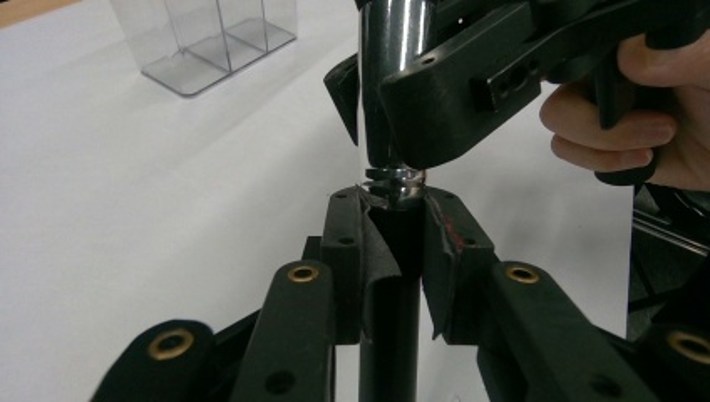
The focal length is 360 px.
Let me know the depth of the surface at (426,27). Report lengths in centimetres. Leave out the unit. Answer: 8
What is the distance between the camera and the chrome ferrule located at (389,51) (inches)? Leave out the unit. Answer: 3
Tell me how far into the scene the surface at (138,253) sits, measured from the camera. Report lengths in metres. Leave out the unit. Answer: 0.19
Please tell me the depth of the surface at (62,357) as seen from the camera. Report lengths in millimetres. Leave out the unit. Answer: 153
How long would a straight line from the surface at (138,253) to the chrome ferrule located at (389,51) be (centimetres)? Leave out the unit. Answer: 17
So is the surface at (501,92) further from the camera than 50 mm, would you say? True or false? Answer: True
